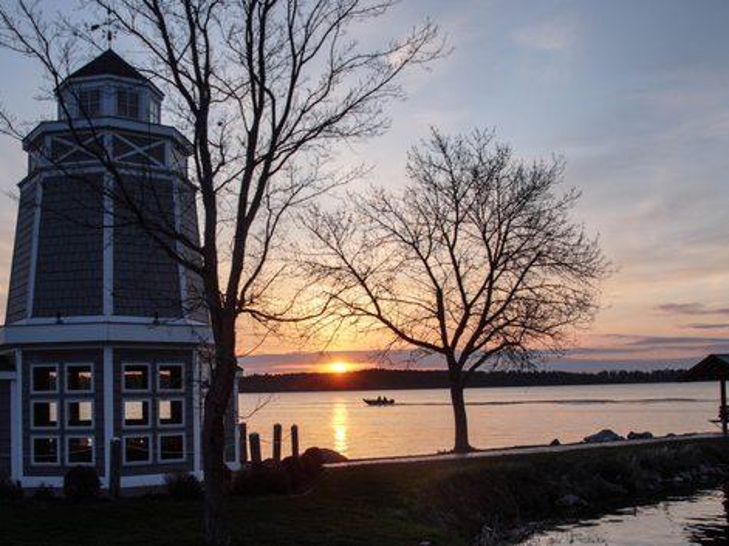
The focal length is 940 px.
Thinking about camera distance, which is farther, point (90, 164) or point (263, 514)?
point (90, 164)

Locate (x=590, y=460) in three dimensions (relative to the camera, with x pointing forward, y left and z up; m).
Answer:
(32.72, -7.85, -6.51)

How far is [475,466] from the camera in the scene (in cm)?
2903

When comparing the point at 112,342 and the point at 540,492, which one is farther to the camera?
the point at 540,492

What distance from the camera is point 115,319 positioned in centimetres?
2513

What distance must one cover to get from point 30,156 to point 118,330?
7503 mm

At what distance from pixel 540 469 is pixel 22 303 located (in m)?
16.9

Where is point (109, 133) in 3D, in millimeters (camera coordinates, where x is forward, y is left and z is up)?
(26701, 7303, 3984)

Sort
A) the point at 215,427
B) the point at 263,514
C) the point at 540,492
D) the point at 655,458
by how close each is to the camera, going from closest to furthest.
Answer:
the point at 215,427 < the point at 263,514 < the point at 540,492 < the point at 655,458

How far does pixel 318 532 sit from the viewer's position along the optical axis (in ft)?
62.4

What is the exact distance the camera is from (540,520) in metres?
27.1

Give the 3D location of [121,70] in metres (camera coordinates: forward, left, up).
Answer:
(28.36, 7.38, 6.16)

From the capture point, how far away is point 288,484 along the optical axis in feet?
78.2

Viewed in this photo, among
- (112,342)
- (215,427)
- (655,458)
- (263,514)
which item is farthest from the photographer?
(655,458)

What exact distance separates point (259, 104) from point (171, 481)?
10.5 metres

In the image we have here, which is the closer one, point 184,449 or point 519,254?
point 184,449

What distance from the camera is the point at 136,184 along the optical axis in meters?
26.7

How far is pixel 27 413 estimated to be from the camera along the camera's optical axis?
2491cm

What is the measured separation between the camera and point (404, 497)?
23.9m

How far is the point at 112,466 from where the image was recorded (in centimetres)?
2334

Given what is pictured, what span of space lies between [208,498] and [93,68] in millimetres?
16277

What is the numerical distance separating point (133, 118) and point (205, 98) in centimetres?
1186

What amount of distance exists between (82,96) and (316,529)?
603 inches
